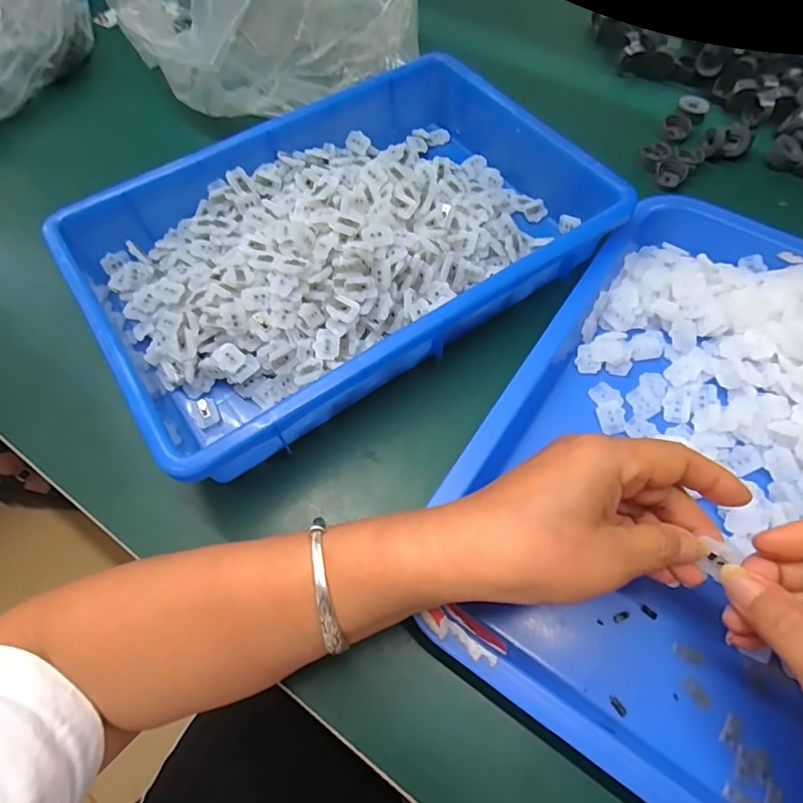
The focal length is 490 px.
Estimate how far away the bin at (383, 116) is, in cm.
37.5
